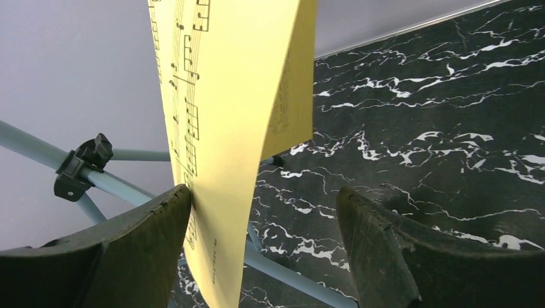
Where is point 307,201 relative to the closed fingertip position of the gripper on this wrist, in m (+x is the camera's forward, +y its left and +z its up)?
(0.277, -0.064, -0.050)

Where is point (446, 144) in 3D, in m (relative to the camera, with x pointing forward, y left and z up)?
(0.327, -0.212, 0.015)

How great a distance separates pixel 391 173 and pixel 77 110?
604mm

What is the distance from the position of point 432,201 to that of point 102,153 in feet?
1.12

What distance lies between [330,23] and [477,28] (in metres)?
0.28

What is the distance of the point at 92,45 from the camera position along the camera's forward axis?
586 mm

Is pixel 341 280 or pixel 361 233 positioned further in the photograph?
pixel 341 280

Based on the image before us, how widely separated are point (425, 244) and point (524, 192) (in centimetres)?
27.1

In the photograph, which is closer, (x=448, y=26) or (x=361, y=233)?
(x=361, y=233)

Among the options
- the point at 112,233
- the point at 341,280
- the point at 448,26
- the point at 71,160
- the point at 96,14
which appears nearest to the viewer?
the point at 112,233

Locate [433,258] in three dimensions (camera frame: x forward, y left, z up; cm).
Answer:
(6.1, -3.7, -2.3)

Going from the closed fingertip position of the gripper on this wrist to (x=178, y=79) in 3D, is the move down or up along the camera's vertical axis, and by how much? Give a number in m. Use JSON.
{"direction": "up", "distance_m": 0.055}

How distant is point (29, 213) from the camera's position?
20.66 inches

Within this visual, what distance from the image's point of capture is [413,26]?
1.549 ft

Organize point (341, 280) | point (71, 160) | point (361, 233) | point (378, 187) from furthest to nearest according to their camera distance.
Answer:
point (378, 187)
point (341, 280)
point (71, 160)
point (361, 233)

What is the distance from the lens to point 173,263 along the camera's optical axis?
118 millimetres

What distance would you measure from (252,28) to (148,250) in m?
0.08

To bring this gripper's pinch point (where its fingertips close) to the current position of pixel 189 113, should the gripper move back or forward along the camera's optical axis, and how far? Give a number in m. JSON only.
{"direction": "back", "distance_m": 0.018}

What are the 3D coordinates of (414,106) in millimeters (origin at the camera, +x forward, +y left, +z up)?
(385, -205, 70)

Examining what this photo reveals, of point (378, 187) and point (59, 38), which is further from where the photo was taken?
point (59, 38)

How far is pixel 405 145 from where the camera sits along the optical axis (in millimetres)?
363

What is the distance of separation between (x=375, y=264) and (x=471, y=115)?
0.32 metres

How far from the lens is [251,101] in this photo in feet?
0.32

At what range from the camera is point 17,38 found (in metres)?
0.52

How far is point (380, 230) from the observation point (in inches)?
3.51

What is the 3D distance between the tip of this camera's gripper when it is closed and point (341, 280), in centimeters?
23.5

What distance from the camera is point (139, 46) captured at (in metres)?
0.64
